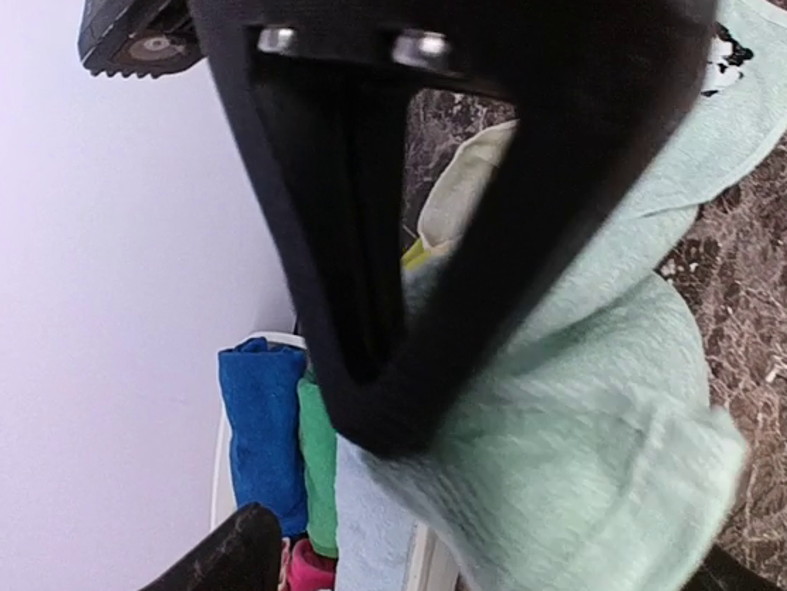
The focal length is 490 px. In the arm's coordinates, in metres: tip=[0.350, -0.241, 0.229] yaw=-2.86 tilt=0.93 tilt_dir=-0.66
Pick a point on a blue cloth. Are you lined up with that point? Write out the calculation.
Blue cloth: pixel (262, 372)
Where the gripper would land if lowered vertically: (677, 439)
Offset right in the picture ~ -0.256 m
Offset up in the picture ~ 0.052 m
Picture right, in the arm's axes = (cos(yaw), sin(yaw)) = (cos(-2.86), sin(-2.86)) = (-0.961, -0.278)
Picture up, in the arm's axes = (-sin(yaw), cos(yaw)) = (0.278, -0.961)
Move = offset right * picture right + offset up * picture up = -0.256 * (-0.961, -0.278) + 0.052 * (0.278, -0.961) = (0.260, 0.021) m
New position = tip + move = (0.350, -0.241) + (0.260, 0.021) = (0.610, -0.220) m
Length of the move = sqrt(0.260**2 + 0.021**2) = 0.261 m
Lined up (within 0.02 m)? 0.261 >= 0.02, so no
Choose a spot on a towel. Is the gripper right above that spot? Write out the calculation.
Towel: pixel (315, 431)
Where the gripper would land if lowered vertically: (677, 439)
Offset right in the picture ~ -0.231 m
Offset up in the picture ~ 0.011 m
Picture right, in the arm's axes = (cos(yaw), sin(yaw)) = (cos(-2.86), sin(-2.86)) = (-0.961, -0.278)
Picture up, in the arm's axes = (-sin(yaw), cos(yaw)) = (0.278, -0.961)
Move = offset right * picture right + offset up * picture up = -0.231 * (-0.961, -0.278) + 0.011 * (0.278, -0.961) = (0.225, 0.054) m
New position = tip + move = (0.350, -0.241) + (0.225, 0.054) = (0.575, -0.187) m
Length of the move = sqrt(0.225**2 + 0.054**2) = 0.231 m
Lined up (within 0.02 m)? 0.231 >= 0.02, so no
